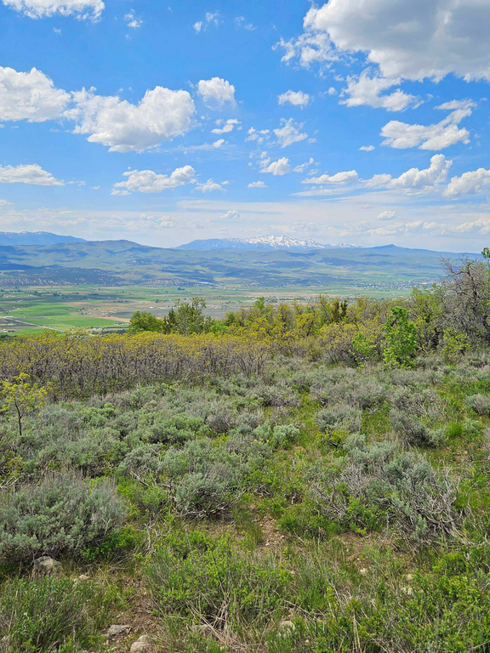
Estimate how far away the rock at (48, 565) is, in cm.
396.3
